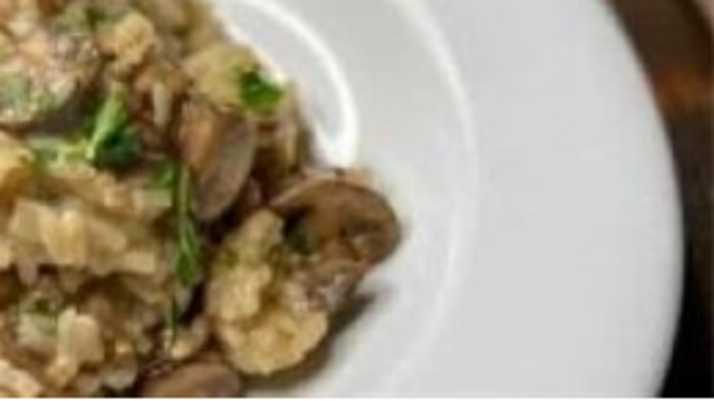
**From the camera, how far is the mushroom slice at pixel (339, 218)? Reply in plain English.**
The distance from the camera to the mushroom slice at pixel (339, 218) is 79.3 cm.

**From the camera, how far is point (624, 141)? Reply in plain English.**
The distance from the camera to point (624, 141) is 79.6 cm.

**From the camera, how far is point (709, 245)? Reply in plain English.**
The distance from the camera to point (709, 245) is 82.2 cm.

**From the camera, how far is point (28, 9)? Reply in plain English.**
The distance from the camera to point (28, 9) is 80.2 cm.

